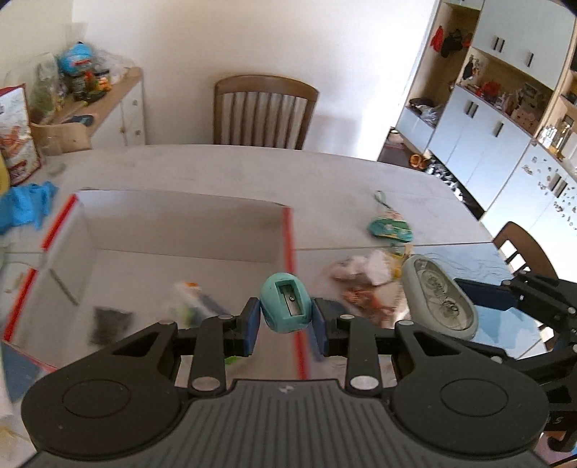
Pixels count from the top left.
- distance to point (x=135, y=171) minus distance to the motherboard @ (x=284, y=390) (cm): Not visible
